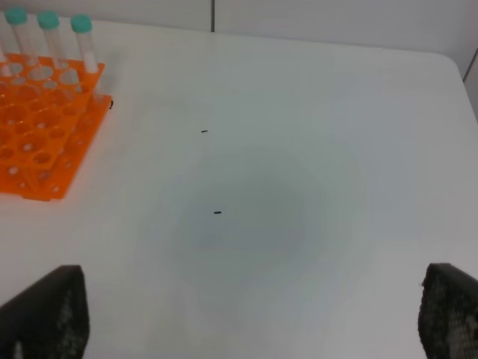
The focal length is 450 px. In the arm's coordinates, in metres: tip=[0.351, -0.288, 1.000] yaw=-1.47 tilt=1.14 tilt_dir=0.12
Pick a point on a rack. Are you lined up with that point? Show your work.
Rack: at (37, 134)
Going straight down, the gripper lands: below the image
Offset right in the image ≈ -0.192 m
Offset up in the image ≈ 0.272 m
Image right, in the arm's axes = (cos(yaw), sin(yaw)) = (cos(-1.47), sin(-1.47)) = (0.101, -0.995)
Image up, in the arm's axes = (-sin(yaw), cos(yaw)) = (0.995, 0.101)
Move = offset right × image right + offset up × image up = -0.192 × (0.101, -0.995) + 0.272 × (0.995, 0.101) = (0.251, 0.219) m
New position = tip + move = (0.351, -0.288) + (0.251, 0.219) = (0.602, -0.069) m
Length of the move = √(0.251² + 0.219²) = 0.333 m
Lined up (within 0.02 m)? 0.333 ≥ 0.02, so no
